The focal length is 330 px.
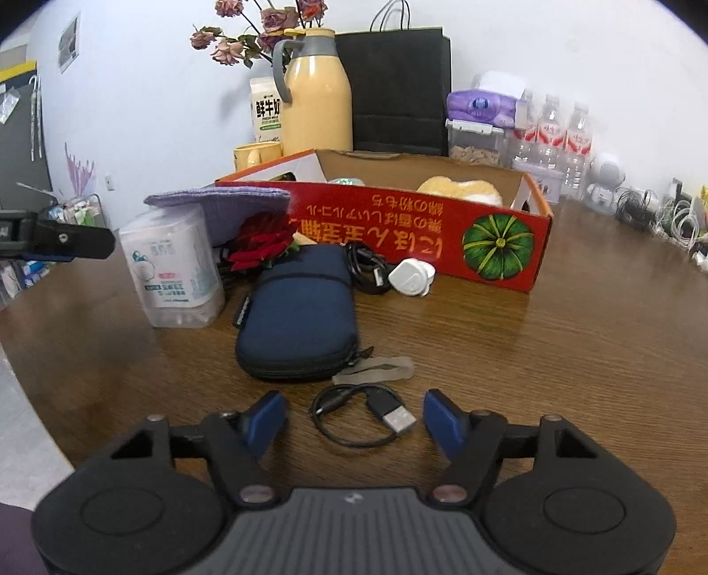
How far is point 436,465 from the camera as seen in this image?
0.457ft

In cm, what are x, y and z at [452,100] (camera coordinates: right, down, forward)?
(18.1, -41.2, 49.9)

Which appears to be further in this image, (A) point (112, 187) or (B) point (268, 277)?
(A) point (112, 187)

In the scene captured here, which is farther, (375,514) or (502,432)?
(502,432)

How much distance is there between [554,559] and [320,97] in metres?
0.628

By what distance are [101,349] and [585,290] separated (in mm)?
432

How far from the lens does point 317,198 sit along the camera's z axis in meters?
0.278

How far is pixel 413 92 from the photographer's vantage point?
1.734 feet

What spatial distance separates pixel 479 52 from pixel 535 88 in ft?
0.471

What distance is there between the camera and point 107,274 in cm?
30.9

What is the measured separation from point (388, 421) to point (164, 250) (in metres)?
0.172

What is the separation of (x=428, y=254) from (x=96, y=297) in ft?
1.106

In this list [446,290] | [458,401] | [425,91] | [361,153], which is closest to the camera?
[458,401]

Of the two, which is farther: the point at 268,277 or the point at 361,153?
the point at 361,153

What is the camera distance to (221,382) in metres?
0.182

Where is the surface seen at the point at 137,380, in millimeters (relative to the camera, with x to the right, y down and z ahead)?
(-144, 40, 181)

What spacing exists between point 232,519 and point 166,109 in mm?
1340

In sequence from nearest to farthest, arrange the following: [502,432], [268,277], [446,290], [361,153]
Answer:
[502,432], [268,277], [446,290], [361,153]

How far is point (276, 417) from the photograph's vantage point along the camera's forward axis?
0.381 feet

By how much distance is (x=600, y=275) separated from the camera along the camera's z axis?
0.292m

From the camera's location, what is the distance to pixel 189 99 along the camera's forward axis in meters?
0.828

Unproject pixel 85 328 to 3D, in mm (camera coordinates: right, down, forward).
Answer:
(-247, 8, 226)

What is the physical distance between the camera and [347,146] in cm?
56.9
